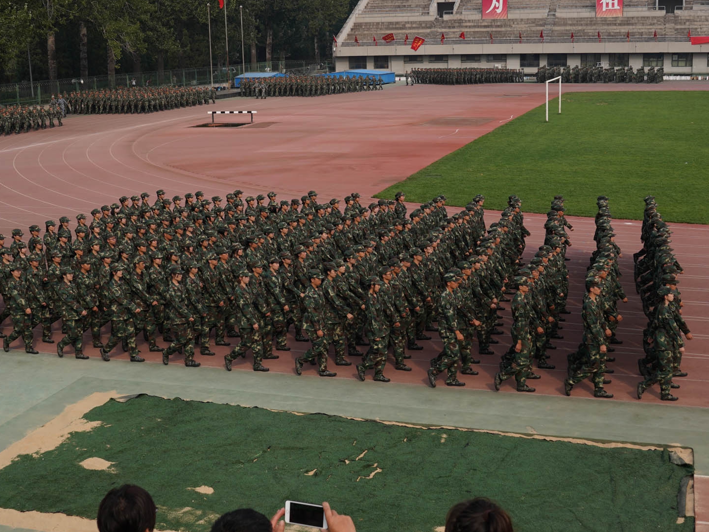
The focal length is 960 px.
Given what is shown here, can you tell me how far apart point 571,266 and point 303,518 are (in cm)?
1435

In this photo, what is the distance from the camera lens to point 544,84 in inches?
2405

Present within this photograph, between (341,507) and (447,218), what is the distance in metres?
8.95

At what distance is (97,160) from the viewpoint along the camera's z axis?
100ft

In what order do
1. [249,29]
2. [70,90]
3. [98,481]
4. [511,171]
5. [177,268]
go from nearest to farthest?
[98,481] → [177,268] → [511,171] → [70,90] → [249,29]

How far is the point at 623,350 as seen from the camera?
12.5m

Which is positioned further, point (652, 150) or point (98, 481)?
point (652, 150)

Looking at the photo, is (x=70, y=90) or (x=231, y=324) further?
(x=70, y=90)

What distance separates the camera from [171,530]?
24.9ft

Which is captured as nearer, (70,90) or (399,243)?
(399,243)

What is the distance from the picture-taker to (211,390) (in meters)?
11.1

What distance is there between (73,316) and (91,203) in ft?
39.3

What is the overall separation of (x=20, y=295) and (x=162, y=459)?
184 inches

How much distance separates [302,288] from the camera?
42.3ft

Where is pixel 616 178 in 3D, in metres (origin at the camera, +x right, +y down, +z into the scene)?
(6.76, -2.25, 24.99)

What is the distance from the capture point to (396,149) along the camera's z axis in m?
31.4

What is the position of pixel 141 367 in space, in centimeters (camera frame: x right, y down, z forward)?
(-270, 129, 1207)

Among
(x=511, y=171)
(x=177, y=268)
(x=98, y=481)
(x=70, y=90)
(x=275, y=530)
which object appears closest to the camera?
(x=275, y=530)

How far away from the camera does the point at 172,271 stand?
40.8 feet

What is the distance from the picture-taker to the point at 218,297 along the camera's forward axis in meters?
12.7

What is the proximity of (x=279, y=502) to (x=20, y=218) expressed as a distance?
16048 millimetres

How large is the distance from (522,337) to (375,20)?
69.4 metres

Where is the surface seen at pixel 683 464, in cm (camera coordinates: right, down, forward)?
(301, 182, 879)
